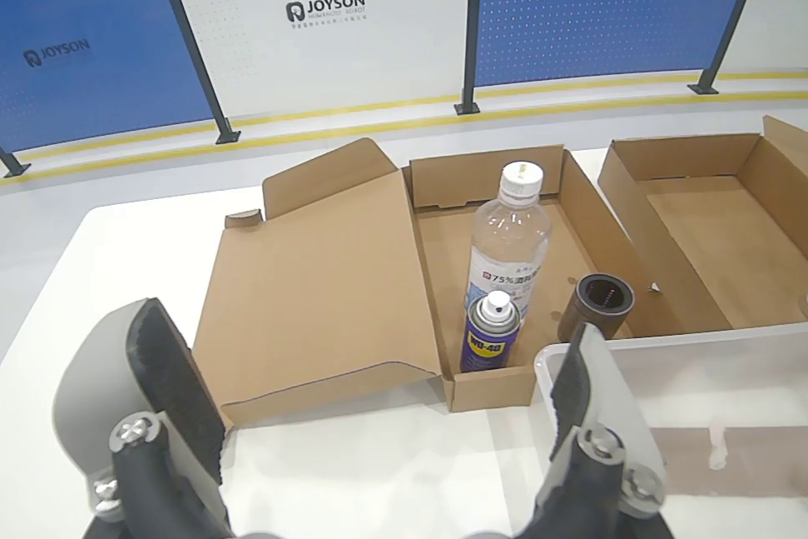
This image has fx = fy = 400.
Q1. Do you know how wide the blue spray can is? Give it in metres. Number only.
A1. 0.043

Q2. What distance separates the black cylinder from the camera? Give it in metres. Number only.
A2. 0.352

